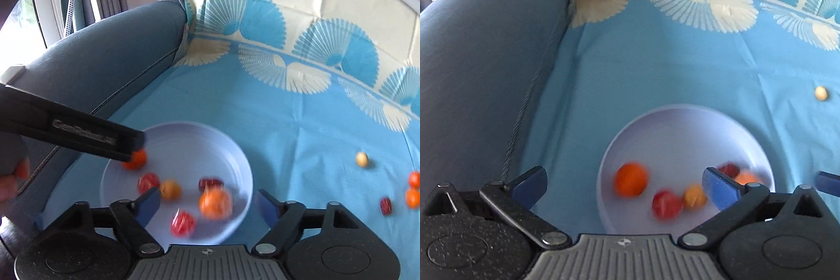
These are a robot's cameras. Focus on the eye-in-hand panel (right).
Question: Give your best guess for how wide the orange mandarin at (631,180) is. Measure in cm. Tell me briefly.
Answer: Roughly 3.6 centimeters.

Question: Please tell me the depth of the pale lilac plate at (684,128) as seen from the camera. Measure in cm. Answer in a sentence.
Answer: It's 28.1 centimeters away.

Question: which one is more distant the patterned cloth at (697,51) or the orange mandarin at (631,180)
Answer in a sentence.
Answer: The patterned cloth is deeper.

